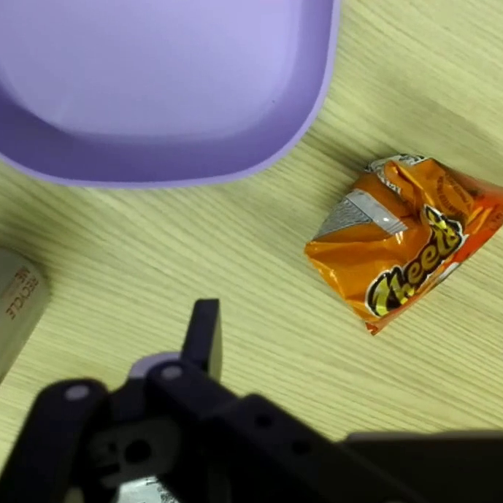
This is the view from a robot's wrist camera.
**Hey, how wide's the orange snack bag (inches)? Leave out the unit.**
3

**Please determine how far apart the purple tray at (x=144, y=80) and the table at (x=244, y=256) are. I need it in inches. Leave out the unit.**
4

**For this image, determine the depth of the purple tray. I need it in inches. Leave out the unit.**
11

**nearer the camera? the orange snack bag or the table**
orange snack bag

